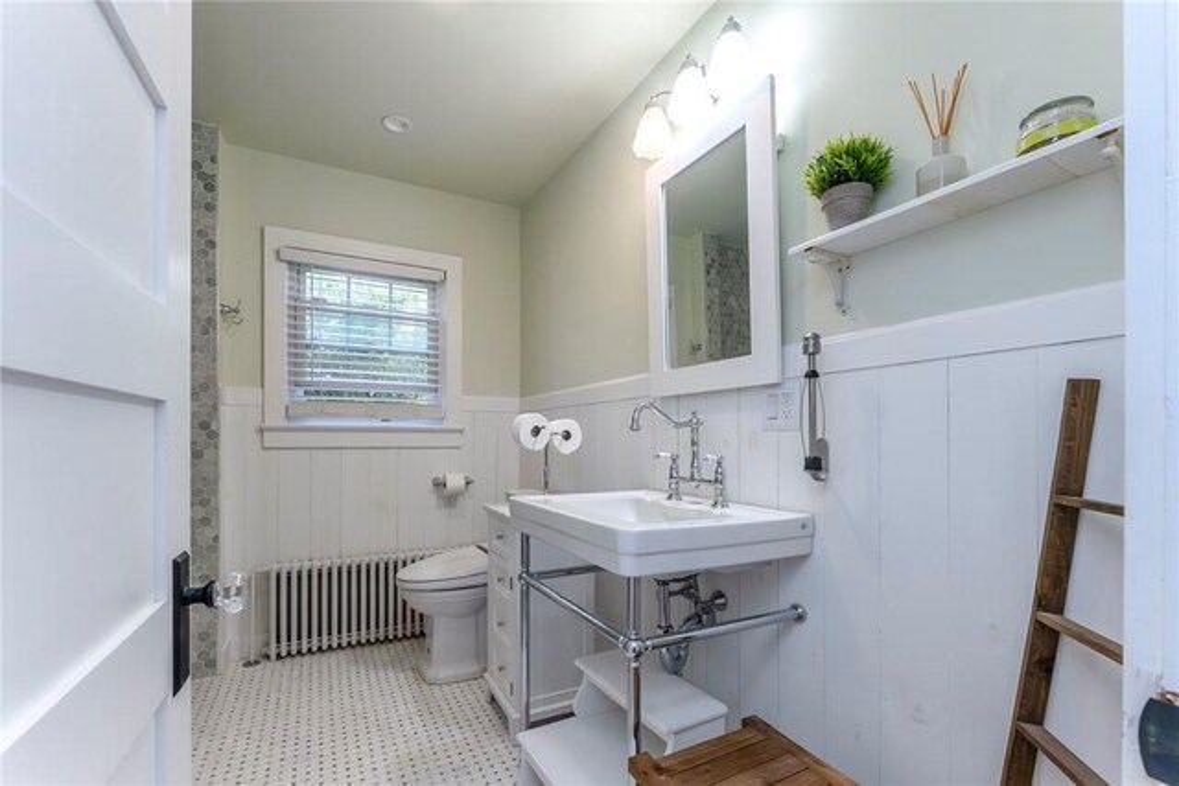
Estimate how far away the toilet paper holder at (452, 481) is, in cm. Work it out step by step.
Edge pixels: (431, 482), (473, 482)
Real size ~ 23.6 cm
Size in the image = 473 - 431 = 42 px
Focal length ~ 540 px
Depth = focal length * real size / size in the image = 540 * 23.6 / 42 = 303.4 cm
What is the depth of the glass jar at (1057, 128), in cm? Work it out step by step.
Edge pixels: (1015, 147), (1097, 114)
Real size ~ 14.7 cm
Size in the image = sqrt((1097 - 1015)**2 + (147 - 114)**2) = 88 px
Depth = focal length * real size / size in the image = 540 * 14.7 / 88 = 90.2 cm
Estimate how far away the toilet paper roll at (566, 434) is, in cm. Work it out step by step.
Edge pixels: (566, 418), (566, 455)
Real size ~ 15.1 cm
Size in the image = 455 - 418 = 37 px
Depth = focal length * real size / size in the image = 540 * 15.1 / 37 = 220.4 cm
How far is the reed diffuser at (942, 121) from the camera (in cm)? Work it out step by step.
Edge pixels: (934, 74), (941, 189)
Real size ~ 23.6 cm
Size in the image = sqrt((941 - 934)**2 + (189 - 74)**2) = 115 px
Depth = focal length * real size / size in the image = 540 * 23.6 / 115 = 110.8 cm
